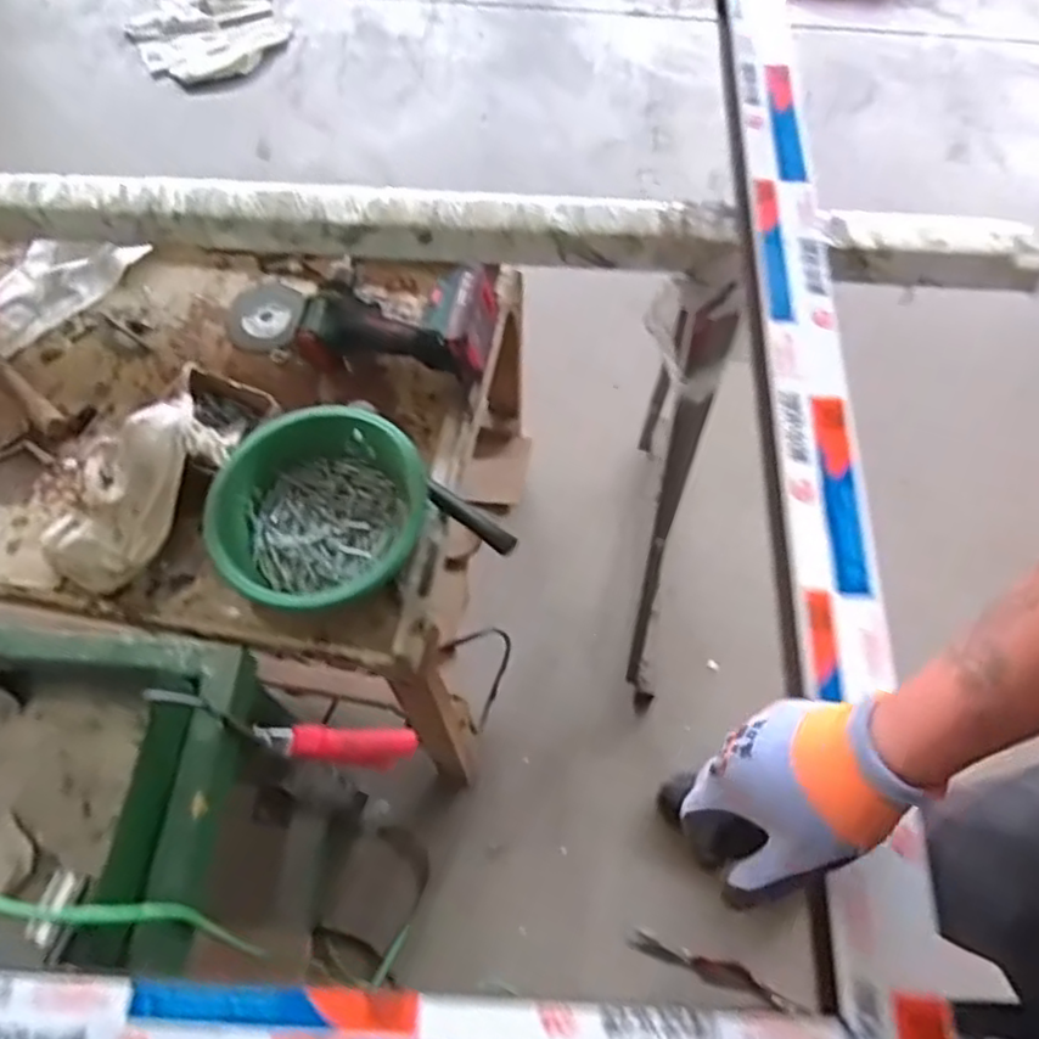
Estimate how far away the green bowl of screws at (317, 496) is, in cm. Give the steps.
Edges: (204, 509), (432, 509)
True size ≈ 23.7 cm
Apparent size = 432 - 204 = 228 px
Focal length ≈ 810 px
Distance = focal length * true size / apparent size = 810 * 23.7 / 228 = 84.2 cm
